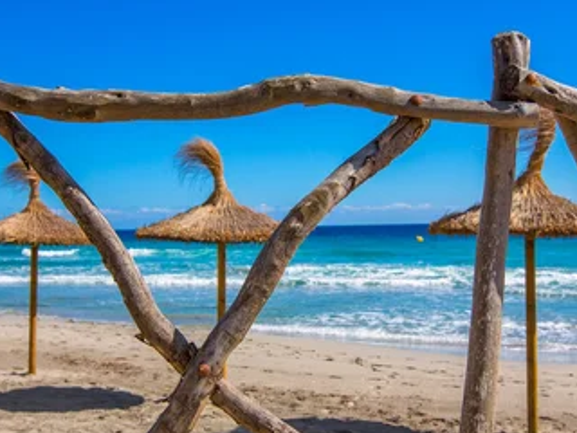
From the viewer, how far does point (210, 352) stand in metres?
1.96

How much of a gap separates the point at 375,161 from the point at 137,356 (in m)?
8.38

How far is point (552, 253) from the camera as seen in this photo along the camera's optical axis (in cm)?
3465

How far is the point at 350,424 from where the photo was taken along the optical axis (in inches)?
248

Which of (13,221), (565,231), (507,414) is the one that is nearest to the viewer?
(565,231)

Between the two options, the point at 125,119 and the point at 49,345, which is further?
the point at 49,345

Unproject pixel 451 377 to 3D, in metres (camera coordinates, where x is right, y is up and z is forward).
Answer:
(1.81, -1.79, 8.49)

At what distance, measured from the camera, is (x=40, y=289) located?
2148cm

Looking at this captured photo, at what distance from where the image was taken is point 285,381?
8.36m

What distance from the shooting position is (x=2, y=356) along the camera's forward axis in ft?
31.9

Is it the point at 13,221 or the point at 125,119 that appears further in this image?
the point at 13,221

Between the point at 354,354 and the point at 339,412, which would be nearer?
the point at 339,412

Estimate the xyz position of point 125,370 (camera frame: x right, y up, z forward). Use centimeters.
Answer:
(-187, -177, 883)

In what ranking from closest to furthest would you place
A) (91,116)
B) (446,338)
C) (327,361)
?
(91,116), (327,361), (446,338)

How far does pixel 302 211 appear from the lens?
2.06 m

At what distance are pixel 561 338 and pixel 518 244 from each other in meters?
35.4

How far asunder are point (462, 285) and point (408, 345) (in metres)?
9.92

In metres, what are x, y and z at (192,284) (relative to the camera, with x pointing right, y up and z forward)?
(-2.90, -2.04, 23.29)

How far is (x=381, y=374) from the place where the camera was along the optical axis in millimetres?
8724

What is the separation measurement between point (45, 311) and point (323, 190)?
15.5 metres

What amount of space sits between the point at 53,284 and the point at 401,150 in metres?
22.3

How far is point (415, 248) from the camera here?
40411mm

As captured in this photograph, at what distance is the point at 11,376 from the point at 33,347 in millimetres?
372
